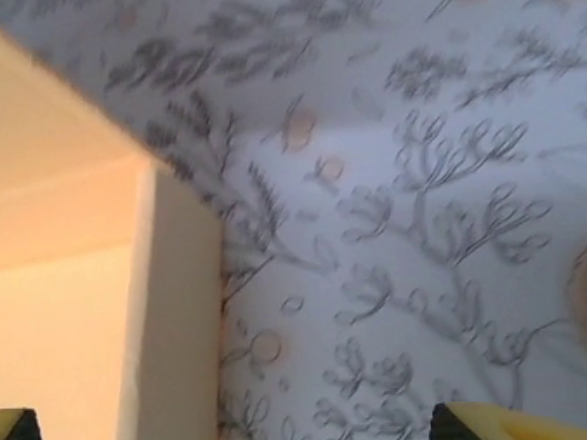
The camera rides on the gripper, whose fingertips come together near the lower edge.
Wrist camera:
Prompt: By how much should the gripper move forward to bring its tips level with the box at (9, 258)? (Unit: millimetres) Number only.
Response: 130

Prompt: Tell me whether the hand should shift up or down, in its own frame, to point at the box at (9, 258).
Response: down

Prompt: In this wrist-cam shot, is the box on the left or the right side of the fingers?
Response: left

